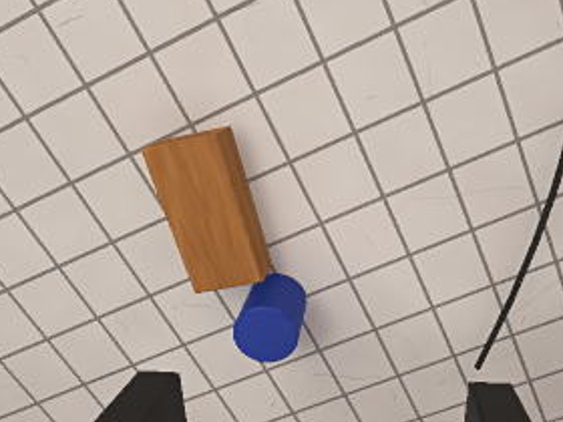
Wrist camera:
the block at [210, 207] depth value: 21.8 cm.
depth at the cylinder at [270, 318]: 21.7 cm.
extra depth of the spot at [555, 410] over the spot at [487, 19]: 5.4 cm.
